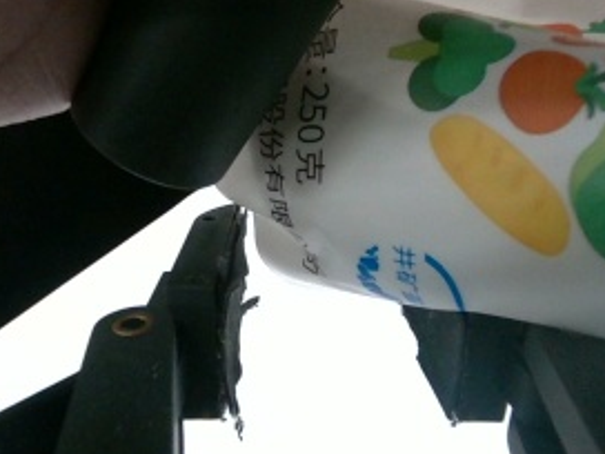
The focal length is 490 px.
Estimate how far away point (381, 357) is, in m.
0.258
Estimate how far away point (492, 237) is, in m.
0.065
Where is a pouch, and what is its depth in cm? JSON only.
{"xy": [521, 159], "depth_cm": 6.1}
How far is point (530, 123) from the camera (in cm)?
6.1
